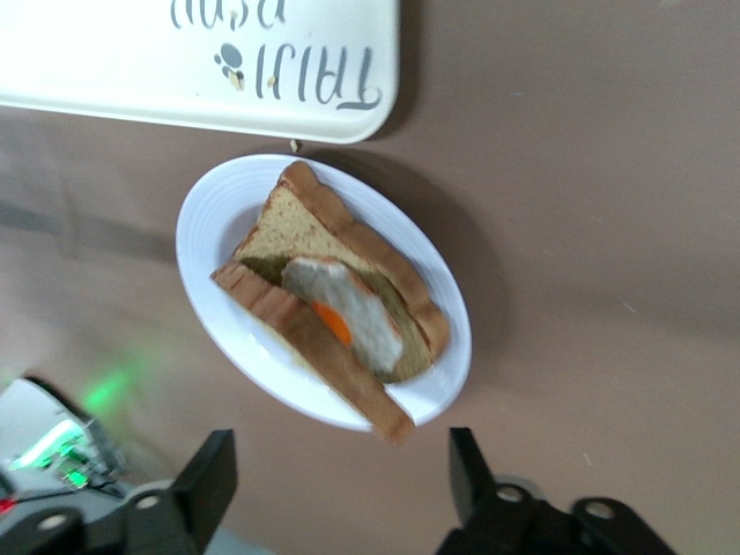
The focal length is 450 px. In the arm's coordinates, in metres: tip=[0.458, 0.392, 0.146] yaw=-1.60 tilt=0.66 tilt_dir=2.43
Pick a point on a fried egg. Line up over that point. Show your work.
Fried egg: pixel (341, 306)
Where the gripper would land: (438, 282)
Error right in the picture: about -0.049 m
Error up in the picture: about -0.016 m
Picture right, in the arm's axes = (cos(yaw), sin(yaw)) = (cos(-1.60), sin(-1.60)) = (-0.029, -1.000)
Picture up, in the arm's axes = (-sin(yaw), cos(yaw)) = (1.000, -0.029)
Move = error right * picture right + error up * picture up = -0.049 * (-0.029, -1.000) + (-0.016) * (1.000, -0.029) = (-0.015, 0.049) m
New position = tip + move = (0.458, 0.392) + (-0.015, 0.049) = (0.443, 0.441) m
Distance to move = sqrt((-0.015)^2 + 0.049^2) = 0.051 m
Lined up before moving (within 0.02 m)? 0.051 >= 0.02, so no
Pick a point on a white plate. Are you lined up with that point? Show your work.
White plate: pixel (220, 224)
Where the gripper would land: (438, 282)
Error right in the picture: about -0.153 m
Error up in the picture: about 0.003 m
Picture right, in the arm's axes = (cos(yaw), sin(yaw)) = (cos(-1.60), sin(-1.60)) = (-0.029, -1.000)
Picture up, in the arm's axes = (-sin(yaw), cos(yaw)) = (1.000, -0.029)
Move = error right * picture right + error up * picture up = -0.153 * (-0.029, -1.000) + 0.003 * (1.000, -0.029) = (0.007, 0.153) m
New position = tip + move = (0.458, 0.392) + (0.007, 0.153) = (0.465, 0.545) m
Distance to move = sqrt(0.007^2 + 0.153^2) = 0.153 m
Lined up (within 0.02 m)? 0.153 >= 0.02, so no
